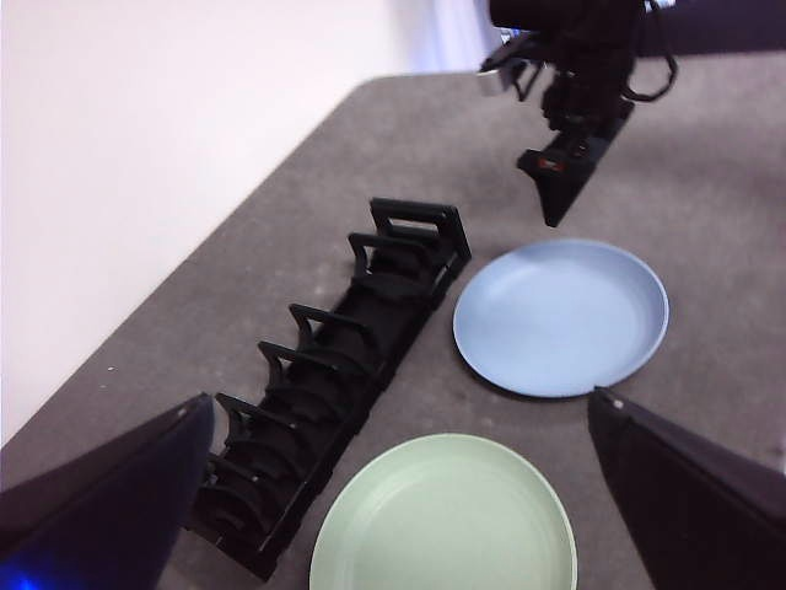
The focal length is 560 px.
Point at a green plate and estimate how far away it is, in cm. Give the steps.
Position in the image: (448, 510)
Endpoints: (329, 511), (564, 511)
Span in the image = 564 − 329 = 235 px
Physical span ≈ 18.8 cm
Distance from the camera = focal length × physical span / span in the image = 560 × 18.8 / 235 = 44.8 cm
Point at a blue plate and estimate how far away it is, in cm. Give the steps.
Position in the image: (560, 318)
Endpoints: (455, 318), (667, 318)
Span in the image = 667 − 455 = 212 px
Physical span ≈ 19.9 cm
Distance from the camera = focal length × physical span / span in the image = 560 × 19.9 / 212 = 52.6 cm
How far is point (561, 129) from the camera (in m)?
0.527
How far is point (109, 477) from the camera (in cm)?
9.0
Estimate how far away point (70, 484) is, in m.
0.088
